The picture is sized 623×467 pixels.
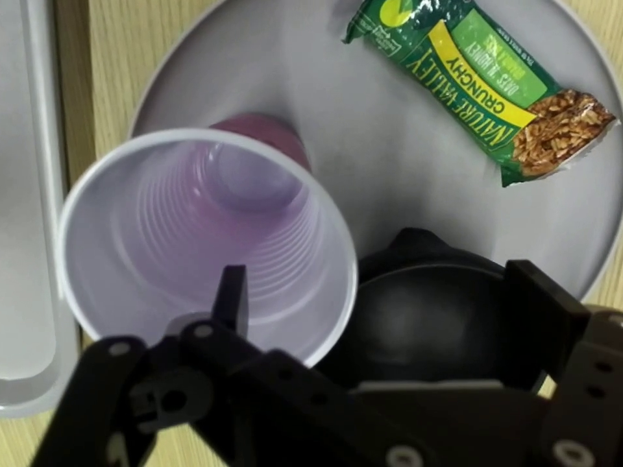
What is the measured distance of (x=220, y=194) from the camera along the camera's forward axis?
0.801 feet

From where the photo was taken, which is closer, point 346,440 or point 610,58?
point 346,440

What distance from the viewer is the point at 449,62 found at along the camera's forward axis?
20.7cm

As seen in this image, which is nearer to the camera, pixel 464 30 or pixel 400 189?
pixel 464 30

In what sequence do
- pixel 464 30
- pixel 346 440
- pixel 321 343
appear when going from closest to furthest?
pixel 346 440 < pixel 321 343 < pixel 464 30

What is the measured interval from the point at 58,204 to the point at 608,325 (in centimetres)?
24.2

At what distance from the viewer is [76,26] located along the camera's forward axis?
0.730 feet

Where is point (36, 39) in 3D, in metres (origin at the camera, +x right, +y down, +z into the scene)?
(-0.125, -0.088, 0.208)

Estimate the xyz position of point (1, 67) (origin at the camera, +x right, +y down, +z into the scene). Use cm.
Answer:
(-15.4, -8.3, 22.6)

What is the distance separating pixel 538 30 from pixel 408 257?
0.121 m

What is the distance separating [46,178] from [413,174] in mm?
192

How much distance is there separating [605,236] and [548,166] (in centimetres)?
6.1

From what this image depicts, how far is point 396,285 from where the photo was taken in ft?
0.859

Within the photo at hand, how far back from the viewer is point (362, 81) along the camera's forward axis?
0.236m

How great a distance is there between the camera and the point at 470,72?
0.210 metres

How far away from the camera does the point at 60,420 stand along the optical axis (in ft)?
0.268

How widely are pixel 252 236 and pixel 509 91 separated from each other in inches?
5.38

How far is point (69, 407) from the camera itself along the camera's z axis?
0.085 m

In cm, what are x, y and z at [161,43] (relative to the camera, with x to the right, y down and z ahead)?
(-7.3, -9.3, 22.7)

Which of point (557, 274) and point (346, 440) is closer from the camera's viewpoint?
point (346, 440)

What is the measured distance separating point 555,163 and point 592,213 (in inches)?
1.84

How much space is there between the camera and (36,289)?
28.1 cm

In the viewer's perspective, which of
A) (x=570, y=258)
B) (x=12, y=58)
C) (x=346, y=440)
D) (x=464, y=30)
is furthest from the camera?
(x=570, y=258)
